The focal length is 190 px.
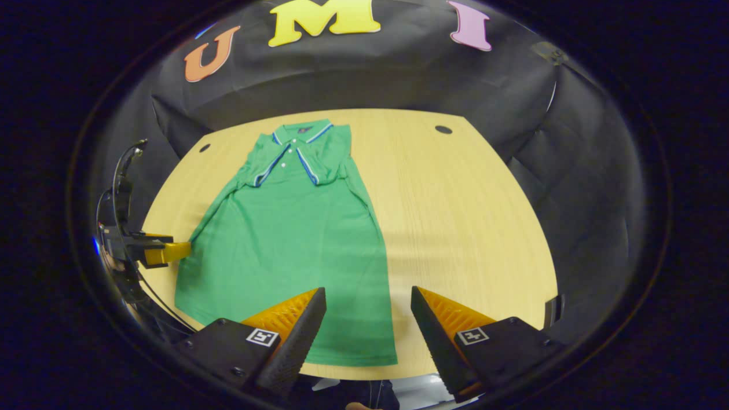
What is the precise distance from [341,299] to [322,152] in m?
0.341

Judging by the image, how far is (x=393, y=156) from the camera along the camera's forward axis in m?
0.397

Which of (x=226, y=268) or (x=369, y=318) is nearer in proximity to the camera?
(x=369, y=318)

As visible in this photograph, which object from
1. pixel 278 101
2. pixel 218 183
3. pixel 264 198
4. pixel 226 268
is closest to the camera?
pixel 226 268

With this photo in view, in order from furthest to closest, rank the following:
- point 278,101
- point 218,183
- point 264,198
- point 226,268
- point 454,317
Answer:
point 278,101 > point 218,183 > point 264,198 > point 226,268 > point 454,317

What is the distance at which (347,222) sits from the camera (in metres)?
0.284

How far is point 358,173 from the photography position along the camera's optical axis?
1.161 ft

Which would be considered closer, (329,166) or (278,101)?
(329,166)

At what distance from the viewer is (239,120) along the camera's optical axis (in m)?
0.552

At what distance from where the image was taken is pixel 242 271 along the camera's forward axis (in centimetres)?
22.1

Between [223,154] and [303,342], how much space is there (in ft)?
1.984

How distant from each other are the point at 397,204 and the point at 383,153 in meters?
0.162

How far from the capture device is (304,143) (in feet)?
1.434

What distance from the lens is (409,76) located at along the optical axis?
44.5 centimetres

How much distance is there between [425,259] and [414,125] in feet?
1.460

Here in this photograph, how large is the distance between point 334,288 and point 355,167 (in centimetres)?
25.4

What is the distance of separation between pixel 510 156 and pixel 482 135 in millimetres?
230

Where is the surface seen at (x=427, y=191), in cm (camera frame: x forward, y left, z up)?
(32.9, -11.5, 2.9)

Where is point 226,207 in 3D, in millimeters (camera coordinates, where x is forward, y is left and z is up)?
(292, 270, -3)

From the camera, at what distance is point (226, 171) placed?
37.8 cm

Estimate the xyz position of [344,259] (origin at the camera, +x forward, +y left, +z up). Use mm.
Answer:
(246, 27, -84)

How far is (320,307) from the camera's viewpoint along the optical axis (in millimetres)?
124

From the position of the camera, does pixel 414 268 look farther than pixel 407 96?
No
